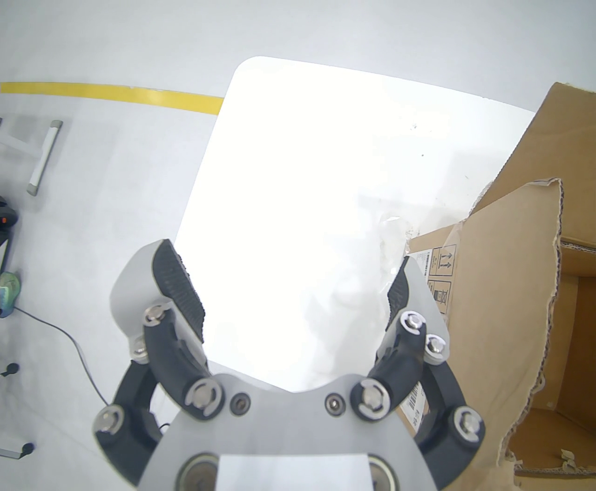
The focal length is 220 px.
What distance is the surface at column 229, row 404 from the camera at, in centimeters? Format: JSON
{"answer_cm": 5.9}

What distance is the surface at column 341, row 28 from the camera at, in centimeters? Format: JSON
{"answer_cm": 109.0}

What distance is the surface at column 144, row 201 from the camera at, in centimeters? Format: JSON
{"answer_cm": 112.3}

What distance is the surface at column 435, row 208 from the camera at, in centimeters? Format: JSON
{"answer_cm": 37.0}

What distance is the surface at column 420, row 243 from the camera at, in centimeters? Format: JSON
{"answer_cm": 31.7}

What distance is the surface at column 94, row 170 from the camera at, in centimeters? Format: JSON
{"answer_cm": 117.6}

